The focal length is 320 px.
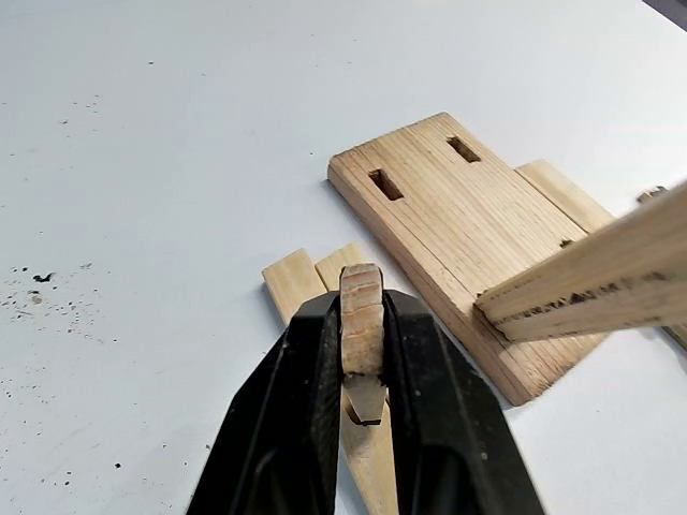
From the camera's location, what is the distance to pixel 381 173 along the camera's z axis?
0.28 metres

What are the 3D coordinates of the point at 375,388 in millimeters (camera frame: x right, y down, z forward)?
(6, 29, 84)

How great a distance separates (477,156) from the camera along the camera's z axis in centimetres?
29.3

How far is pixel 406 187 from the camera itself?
26.6 centimetres

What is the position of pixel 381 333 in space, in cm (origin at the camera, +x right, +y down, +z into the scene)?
(0.7, 1.4, 8.0)

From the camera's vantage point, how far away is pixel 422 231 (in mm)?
245

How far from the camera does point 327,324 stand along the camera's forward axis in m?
0.08

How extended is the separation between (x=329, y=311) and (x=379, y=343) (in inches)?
0.58

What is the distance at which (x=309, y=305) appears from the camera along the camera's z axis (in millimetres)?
85

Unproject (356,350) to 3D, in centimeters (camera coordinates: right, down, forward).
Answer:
(0.1, 1.8, 7.9)

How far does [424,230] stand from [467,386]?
7.77 inches

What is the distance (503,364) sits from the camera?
20.3 cm

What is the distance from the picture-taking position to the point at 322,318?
78 millimetres

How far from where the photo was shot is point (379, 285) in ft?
0.29
